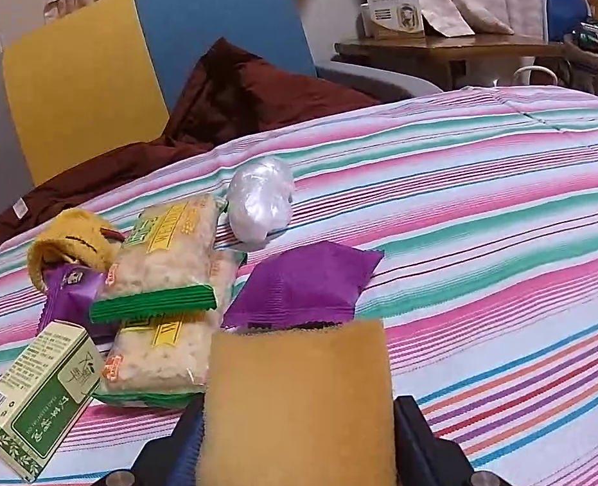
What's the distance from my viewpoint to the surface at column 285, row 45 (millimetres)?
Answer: 888
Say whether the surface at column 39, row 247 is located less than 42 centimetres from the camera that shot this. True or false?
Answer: True.
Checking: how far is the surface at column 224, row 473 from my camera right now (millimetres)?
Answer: 89
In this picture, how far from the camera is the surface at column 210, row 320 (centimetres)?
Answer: 16.3
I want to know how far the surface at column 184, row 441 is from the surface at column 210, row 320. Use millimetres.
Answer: 80
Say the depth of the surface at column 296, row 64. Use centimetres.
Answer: 91.2
